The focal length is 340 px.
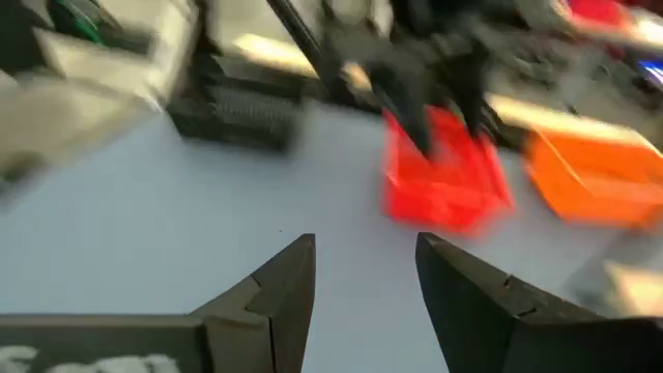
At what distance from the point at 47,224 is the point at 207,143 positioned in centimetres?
16.8

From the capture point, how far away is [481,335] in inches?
2.69

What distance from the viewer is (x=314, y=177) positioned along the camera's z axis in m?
0.374

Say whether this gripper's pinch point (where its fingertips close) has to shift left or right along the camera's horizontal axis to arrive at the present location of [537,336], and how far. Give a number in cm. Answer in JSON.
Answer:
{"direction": "right", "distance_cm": 2.1}

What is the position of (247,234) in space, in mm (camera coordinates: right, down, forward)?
(-77, 42, 298)

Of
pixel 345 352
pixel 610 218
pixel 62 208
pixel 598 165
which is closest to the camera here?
pixel 345 352

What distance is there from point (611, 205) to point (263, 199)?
374 millimetres

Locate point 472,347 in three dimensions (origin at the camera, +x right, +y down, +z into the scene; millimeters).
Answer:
(30, 34, 72)

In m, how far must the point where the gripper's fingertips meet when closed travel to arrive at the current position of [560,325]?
0.065

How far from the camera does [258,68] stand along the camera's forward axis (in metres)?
0.511

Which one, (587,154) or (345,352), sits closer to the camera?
(345,352)

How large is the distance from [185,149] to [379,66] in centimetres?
25.2

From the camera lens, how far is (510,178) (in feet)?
1.425

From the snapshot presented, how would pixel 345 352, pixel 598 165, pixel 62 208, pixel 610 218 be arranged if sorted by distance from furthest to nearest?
1. pixel 598 165
2. pixel 610 218
3. pixel 62 208
4. pixel 345 352

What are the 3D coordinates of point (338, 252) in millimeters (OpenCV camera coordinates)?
(4, 58, 300)

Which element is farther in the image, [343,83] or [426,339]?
[343,83]

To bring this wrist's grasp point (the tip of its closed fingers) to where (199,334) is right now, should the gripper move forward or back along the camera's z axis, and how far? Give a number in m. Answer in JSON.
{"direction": "back", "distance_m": 0.075}

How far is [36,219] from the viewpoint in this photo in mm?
277

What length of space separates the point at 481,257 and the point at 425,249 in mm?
257

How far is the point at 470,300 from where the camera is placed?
0.236 feet

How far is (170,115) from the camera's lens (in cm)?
36.5

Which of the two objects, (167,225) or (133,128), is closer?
(167,225)

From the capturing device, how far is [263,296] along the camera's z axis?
6.4cm

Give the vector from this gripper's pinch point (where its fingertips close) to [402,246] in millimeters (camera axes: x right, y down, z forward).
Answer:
(55, 37, 208)

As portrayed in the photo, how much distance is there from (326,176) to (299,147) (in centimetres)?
6.0

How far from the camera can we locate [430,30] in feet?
0.771

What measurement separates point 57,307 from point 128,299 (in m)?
0.043
